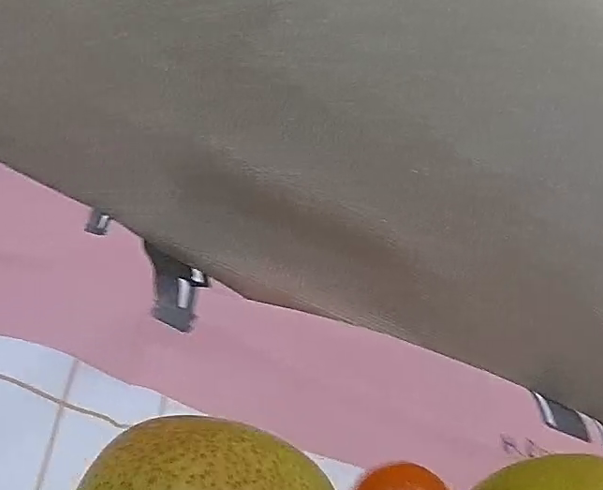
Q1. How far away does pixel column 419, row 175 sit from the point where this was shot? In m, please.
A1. 0.399

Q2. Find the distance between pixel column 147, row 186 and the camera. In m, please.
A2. 0.382

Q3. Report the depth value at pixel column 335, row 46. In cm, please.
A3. 38.0

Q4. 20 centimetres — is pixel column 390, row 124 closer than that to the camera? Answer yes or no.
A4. no

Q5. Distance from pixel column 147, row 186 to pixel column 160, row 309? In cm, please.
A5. 10.0

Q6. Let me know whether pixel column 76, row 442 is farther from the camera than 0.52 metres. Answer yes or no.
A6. no

